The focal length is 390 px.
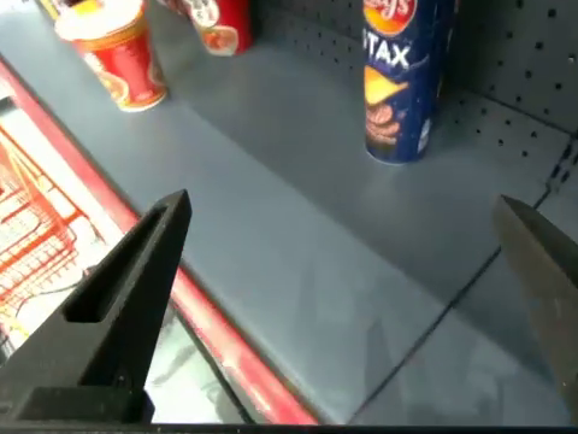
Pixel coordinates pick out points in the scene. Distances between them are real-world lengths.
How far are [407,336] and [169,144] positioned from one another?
1.120 feet

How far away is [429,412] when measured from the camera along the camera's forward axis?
10.69 inches

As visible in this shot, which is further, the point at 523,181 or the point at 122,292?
the point at 523,181

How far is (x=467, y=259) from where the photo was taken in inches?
13.08

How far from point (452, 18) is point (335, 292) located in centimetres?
23.4

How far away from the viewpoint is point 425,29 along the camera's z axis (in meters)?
0.278

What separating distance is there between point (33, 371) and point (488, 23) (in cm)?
37.1

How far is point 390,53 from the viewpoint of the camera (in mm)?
299

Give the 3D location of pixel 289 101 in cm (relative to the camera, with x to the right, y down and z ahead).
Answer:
(0.2, -13.9, 47.5)

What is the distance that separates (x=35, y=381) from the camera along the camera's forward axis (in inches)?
2.66

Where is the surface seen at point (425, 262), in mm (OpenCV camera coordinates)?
(120, 39, 337)

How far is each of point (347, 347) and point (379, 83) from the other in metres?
0.218

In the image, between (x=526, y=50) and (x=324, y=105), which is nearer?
(x=526, y=50)

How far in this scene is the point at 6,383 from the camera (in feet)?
0.220

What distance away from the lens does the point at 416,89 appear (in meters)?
0.319

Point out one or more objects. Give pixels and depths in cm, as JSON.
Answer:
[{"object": "chip can", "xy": [407, 72], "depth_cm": 30.6}]

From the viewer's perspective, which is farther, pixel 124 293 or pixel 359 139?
pixel 359 139

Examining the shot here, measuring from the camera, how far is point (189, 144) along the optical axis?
18.45 inches
